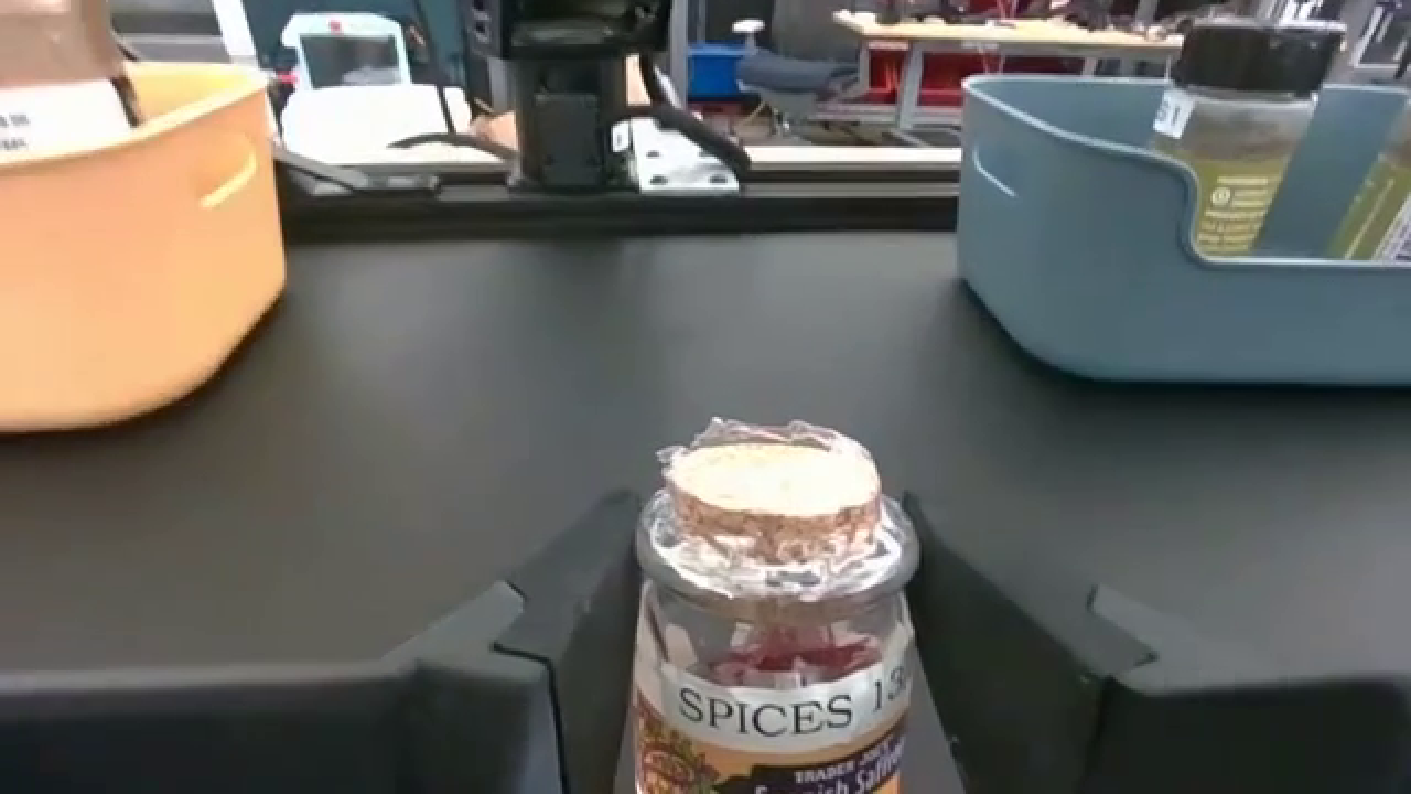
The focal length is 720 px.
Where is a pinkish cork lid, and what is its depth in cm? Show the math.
Location: (774, 499)
Edges: (673, 501), (880, 501)
Apparent span = 880 - 673 = 207 px
Real span ~ 2.5 cm
Distance from the camera = focal length * real span / apparent span = 720 * 2.5 / 207 = 8.7 cm
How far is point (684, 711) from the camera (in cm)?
8.5
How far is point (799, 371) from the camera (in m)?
0.24
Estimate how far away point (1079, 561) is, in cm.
17.2
